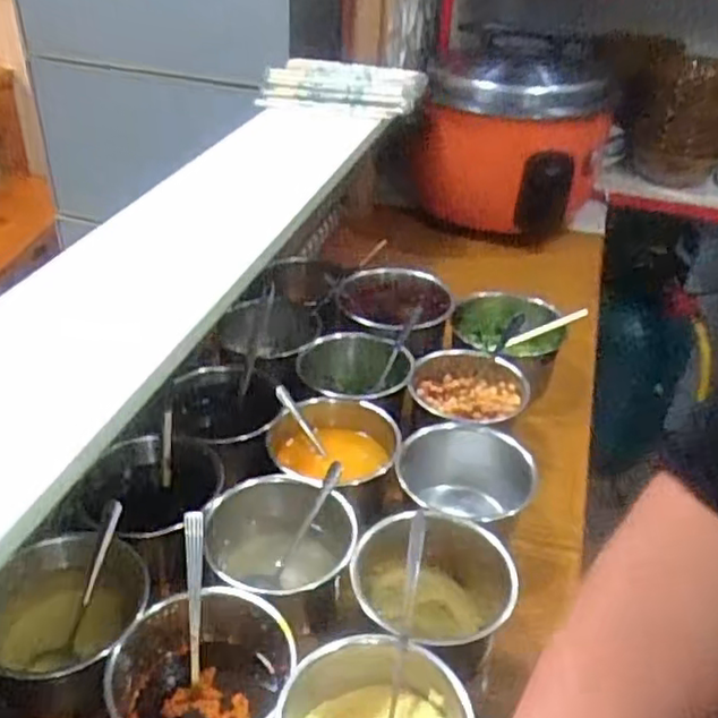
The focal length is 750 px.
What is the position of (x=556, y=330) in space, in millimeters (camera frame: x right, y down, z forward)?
(245, -36, 933)

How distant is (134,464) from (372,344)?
31.2cm

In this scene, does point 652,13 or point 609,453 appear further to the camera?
point 609,453

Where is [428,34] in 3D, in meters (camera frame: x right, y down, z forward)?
(0.140, -0.655, 1.523)

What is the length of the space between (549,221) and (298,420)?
73.7cm

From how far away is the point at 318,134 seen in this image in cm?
106.0

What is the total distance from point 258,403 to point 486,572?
310 millimetres

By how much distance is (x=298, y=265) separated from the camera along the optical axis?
1.020 metres

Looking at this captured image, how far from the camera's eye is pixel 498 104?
3.873ft

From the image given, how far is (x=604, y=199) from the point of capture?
1444mm

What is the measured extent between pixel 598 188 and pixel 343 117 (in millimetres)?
589

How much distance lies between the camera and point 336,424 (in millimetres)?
801

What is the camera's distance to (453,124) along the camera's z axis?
117.3 centimetres

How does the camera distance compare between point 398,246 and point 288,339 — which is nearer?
point 288,339

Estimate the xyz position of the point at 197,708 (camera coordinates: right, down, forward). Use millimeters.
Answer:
(-123, 266, 564)

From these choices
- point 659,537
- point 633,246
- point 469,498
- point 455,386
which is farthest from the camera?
point 633,246

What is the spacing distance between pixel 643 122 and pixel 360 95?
59.7 cm

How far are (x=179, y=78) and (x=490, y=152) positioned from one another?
563 millimetres

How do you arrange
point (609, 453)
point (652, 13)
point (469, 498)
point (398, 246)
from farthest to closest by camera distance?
1. point (609, 453)
2. point (652, 13)
3. point (398, 246)
4. point (469, 498)

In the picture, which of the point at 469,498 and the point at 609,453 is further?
the point at 609,453

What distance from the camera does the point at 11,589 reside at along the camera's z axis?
23.51 inches

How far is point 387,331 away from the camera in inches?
34.89

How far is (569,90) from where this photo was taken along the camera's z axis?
1.191 metres
